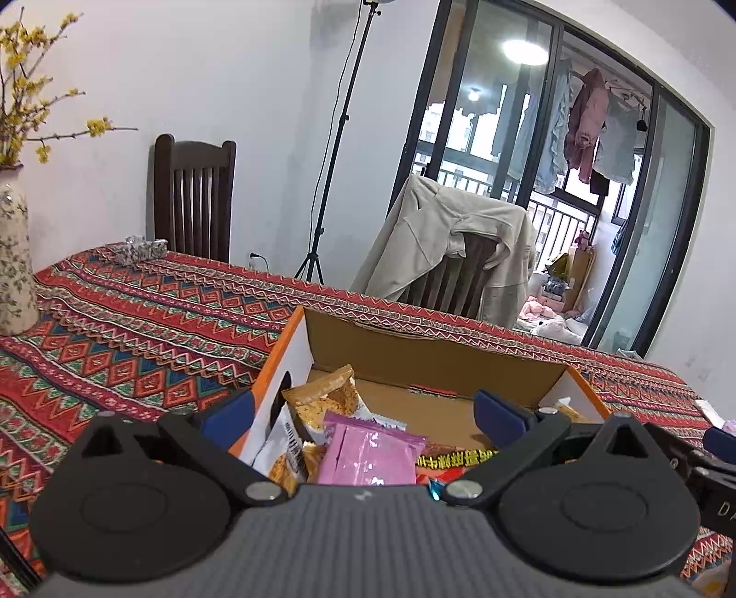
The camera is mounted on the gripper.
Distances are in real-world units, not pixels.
Pixel (97, 388) and pixel (557, 233) sit about 165.7 inches from each other.
In this image, the depth of pixel (557, 233) is roughly 137.9 inches.
The distance from pixel (234, 156) to pixel (222, 90) is 8.7 inches.
In camera coordinates, pixel (97, 388) has a depth of 9.5 inches.
Of pixel (257, 72) and pixel (615, 140), the shallower in depth is pixel (257, 72).
Along the camera's viewing axis, pixel (222, 90) is 31.9 inches out.
